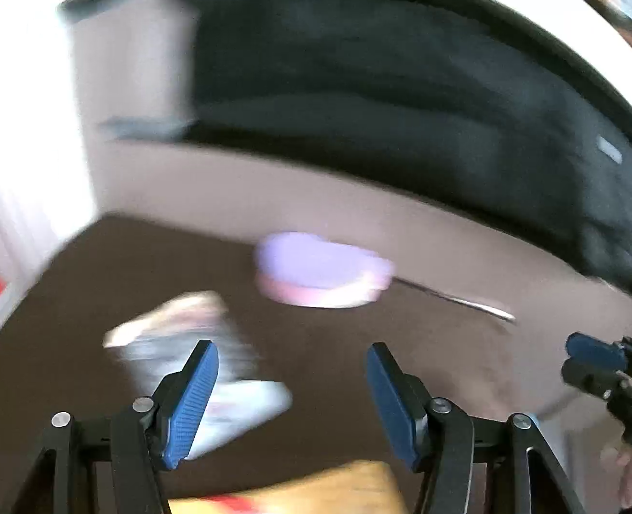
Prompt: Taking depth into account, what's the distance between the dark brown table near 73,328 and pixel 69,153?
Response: roughly 21.8 cm

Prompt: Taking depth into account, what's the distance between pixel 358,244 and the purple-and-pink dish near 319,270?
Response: roughly 6.0 cm

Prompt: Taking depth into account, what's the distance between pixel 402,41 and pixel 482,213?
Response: roughly 15.5 cm

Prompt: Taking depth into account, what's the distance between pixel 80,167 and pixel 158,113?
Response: roughly 14.8 cm

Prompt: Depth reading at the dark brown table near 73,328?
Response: roughly 17.9 cm

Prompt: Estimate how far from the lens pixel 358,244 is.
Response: roughly 29.6 cm

